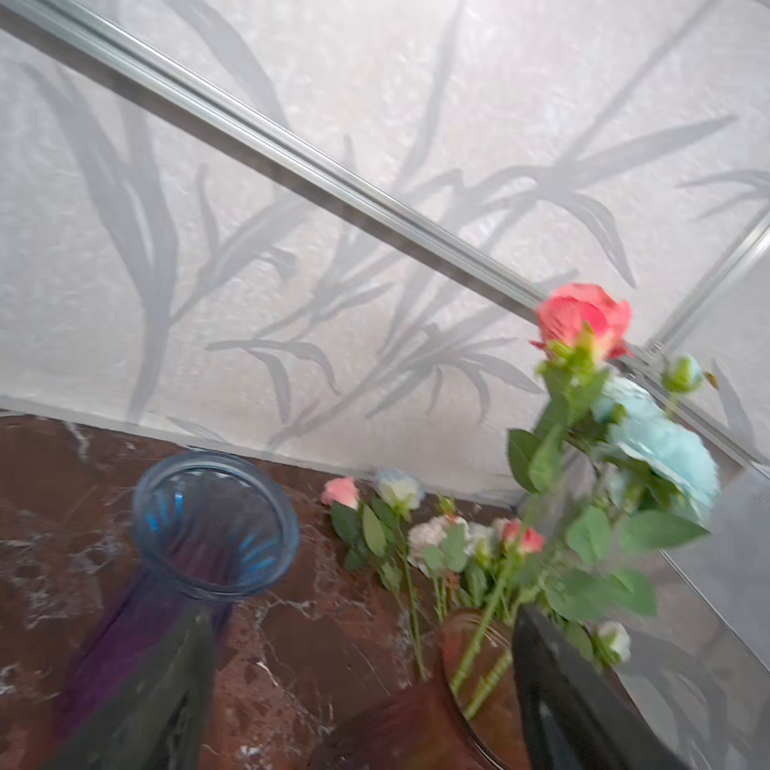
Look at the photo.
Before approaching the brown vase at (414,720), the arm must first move 37 millimetres to the right and 238 millimetres down.
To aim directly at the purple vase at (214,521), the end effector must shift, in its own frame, down.
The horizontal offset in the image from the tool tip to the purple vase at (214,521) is 104 millimetres to the left.
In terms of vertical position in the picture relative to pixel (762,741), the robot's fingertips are further up.
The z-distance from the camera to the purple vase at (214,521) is 305 millimetres.
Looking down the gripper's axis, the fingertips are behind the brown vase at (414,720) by 103 millimetres.
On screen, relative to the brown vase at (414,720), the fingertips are higher.
